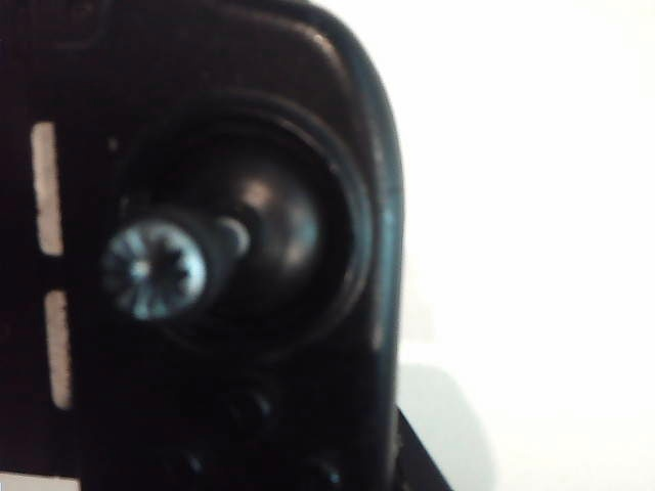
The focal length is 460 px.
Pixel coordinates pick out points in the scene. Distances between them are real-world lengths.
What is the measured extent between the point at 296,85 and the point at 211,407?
0.169 feet

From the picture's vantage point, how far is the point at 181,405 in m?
0.074

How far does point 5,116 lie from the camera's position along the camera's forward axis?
2.79 inches

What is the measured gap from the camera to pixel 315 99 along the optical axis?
69 millimetres

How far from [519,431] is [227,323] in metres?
0.070

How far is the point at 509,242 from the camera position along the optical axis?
9.1cm

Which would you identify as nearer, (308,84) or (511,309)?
(308,84)

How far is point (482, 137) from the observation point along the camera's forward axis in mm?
87

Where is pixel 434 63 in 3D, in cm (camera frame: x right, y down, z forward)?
(1.8, -3.3, 8.5)

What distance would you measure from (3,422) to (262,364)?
49mm

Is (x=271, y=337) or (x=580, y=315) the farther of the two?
(x=580, y=315)

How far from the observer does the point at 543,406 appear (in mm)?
100

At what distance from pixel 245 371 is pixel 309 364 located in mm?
10

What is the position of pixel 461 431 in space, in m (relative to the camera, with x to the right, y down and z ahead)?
(0.028, 0.041, 0.103)

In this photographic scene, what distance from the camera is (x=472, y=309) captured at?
0.096 meters

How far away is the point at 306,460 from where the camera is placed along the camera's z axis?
0.246 ft

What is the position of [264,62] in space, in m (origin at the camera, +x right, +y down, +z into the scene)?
(-0.010, -0.027, 0.069)

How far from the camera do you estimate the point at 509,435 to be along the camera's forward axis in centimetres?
10.1

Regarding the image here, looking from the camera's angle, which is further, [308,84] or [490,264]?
[490,264]

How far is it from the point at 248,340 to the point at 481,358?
0.052 metres
